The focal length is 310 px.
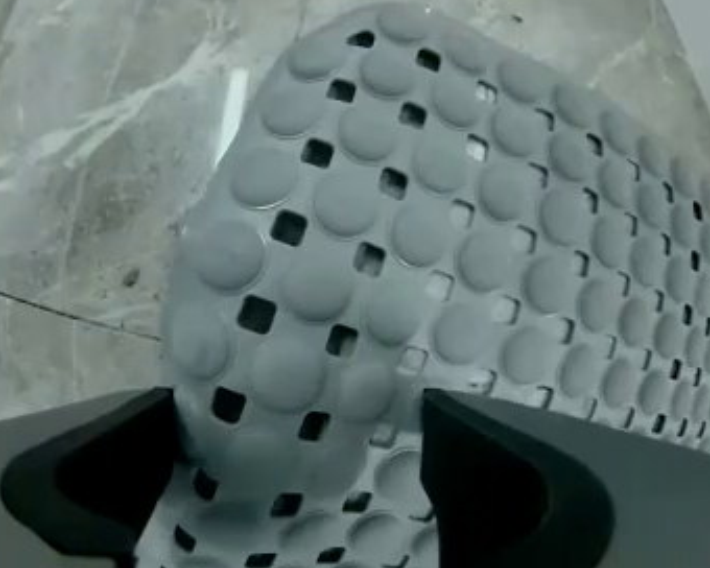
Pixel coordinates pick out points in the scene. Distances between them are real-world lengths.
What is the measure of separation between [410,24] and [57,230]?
0.176 metres

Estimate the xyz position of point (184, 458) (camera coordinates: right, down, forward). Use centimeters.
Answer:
(-4.9, 5.5, 8.4)

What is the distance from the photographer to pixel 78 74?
4.20 inches

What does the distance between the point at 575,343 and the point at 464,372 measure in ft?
0.156

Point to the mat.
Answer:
(475, 245)

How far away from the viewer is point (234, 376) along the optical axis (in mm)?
87

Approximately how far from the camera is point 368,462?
3.73 inches

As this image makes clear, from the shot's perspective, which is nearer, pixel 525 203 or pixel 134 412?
pixel 134 412

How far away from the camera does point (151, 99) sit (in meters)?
0.111

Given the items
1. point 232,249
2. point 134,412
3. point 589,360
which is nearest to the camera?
point 134,412

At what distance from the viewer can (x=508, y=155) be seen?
0.104m

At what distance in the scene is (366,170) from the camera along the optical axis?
0.095m

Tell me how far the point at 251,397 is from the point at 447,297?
66 millimetres

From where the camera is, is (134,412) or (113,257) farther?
(113,257)

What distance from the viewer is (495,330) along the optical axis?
0.103 m

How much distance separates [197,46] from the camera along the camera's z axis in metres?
0.114

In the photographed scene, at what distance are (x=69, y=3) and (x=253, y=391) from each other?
25.4cm

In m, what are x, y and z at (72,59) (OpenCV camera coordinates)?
(-0.154, -0.121, 0.105)
